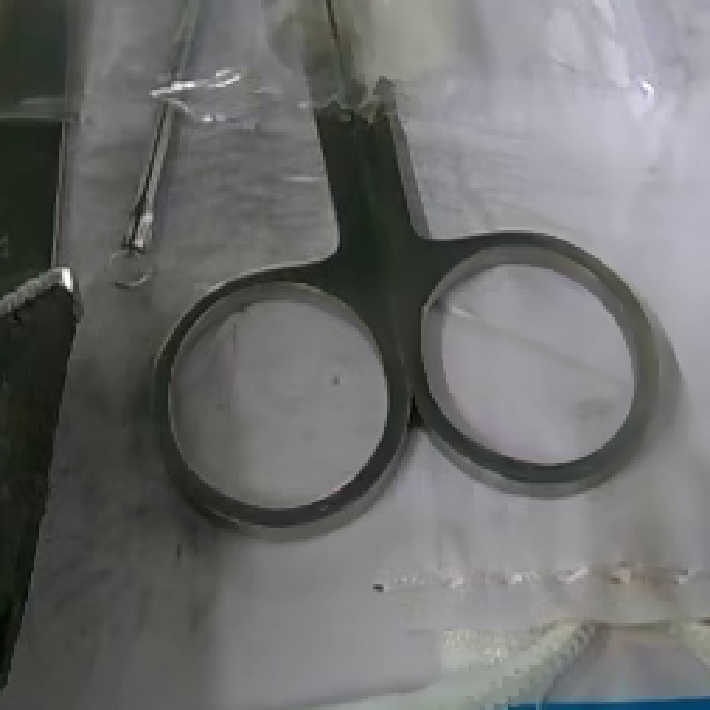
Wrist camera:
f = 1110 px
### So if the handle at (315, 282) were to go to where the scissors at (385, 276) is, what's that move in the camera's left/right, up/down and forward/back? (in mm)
right: 7, then up: 1, then back: 0

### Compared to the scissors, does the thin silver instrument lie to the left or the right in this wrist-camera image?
left

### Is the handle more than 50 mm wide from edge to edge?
No.

